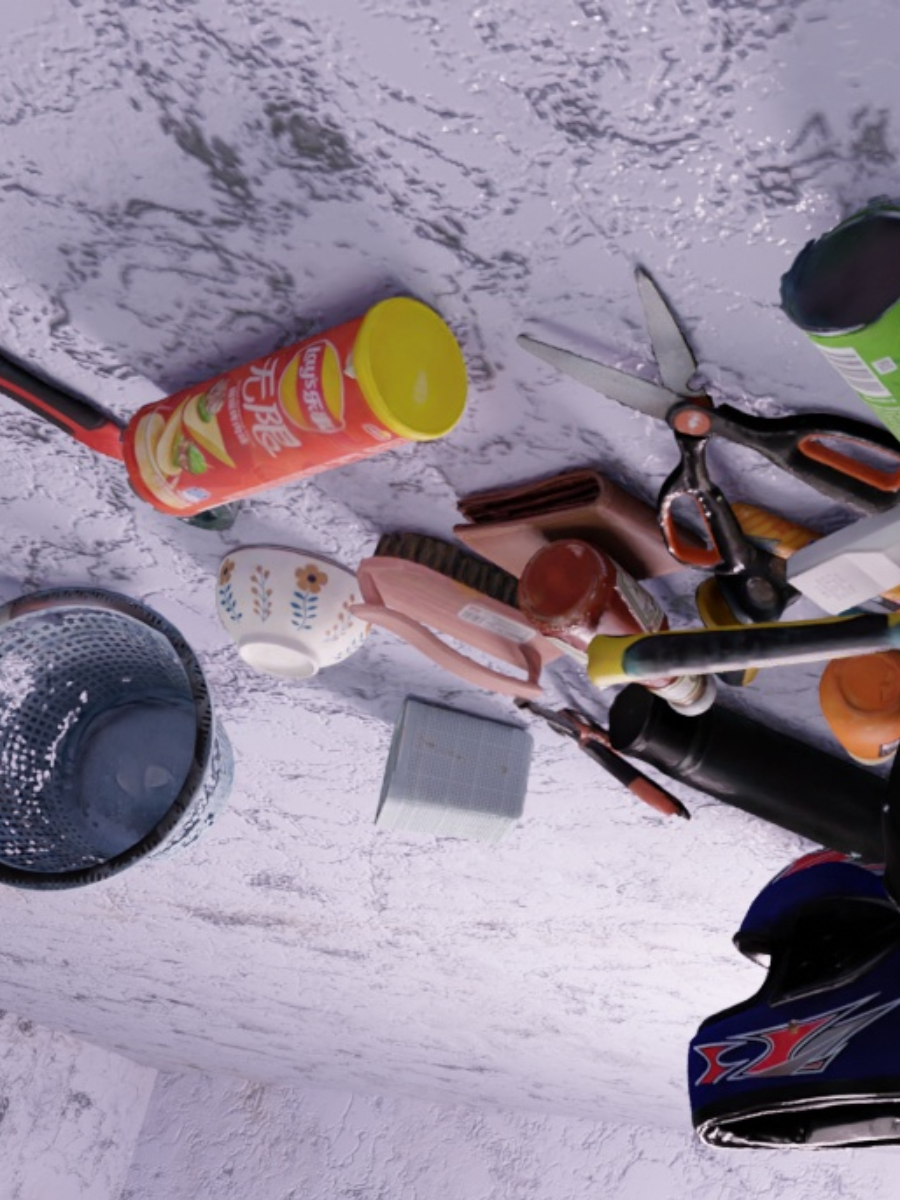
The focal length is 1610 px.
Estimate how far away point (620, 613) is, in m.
0.968
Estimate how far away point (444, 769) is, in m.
1.264
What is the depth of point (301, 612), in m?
1.089
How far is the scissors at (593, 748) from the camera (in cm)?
116.7
